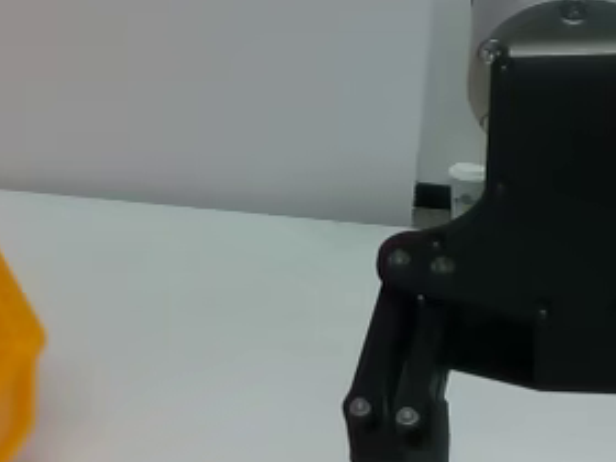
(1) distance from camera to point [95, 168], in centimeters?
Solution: 84
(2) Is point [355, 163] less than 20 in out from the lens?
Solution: No.
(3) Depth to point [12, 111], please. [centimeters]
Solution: 83
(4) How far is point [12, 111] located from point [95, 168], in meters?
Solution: 0.06
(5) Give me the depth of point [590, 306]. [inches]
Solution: 13
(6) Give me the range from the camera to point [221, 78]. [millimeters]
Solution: 819
